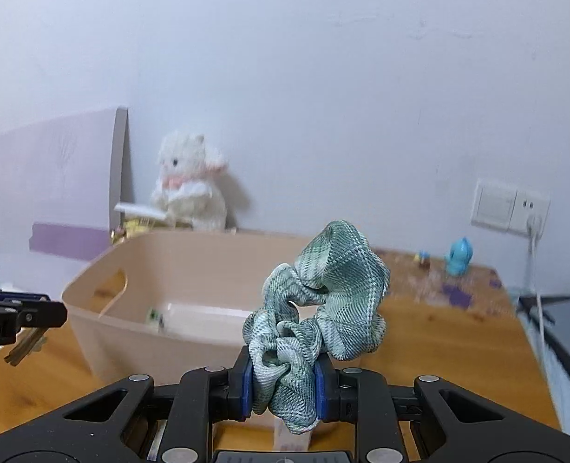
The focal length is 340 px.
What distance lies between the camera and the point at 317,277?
129mm

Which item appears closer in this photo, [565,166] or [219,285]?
[219,285]

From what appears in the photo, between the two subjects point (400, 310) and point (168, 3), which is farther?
point (168, 3)

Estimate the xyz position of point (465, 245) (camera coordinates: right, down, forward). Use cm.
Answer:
(34.0, 1.9, 59.5)

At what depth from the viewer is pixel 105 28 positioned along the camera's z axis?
70.6 centimetres

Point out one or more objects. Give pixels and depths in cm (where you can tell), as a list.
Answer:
- clip (24, 345)
- cable (533, 254)
- blue figurine (459, 257): 60.2 cm
- dark tablet (565, 328): 49.6 cm
- green plaid scrunchie (324, 303): 13.2 cm

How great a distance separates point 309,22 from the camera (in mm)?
605

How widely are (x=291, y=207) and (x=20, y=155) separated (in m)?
0.868

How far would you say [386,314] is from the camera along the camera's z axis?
19.27 inches

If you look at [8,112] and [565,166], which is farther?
[8,112]

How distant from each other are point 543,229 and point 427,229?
272 mm

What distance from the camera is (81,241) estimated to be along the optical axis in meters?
0.803

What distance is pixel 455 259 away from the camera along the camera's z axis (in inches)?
24.05

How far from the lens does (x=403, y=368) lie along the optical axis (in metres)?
0.379

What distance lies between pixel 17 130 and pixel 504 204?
134.0cm

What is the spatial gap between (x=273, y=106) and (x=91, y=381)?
591 millimetres

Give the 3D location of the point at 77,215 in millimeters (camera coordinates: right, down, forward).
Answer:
(-538, -57, 795)

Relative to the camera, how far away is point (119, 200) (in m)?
0.794
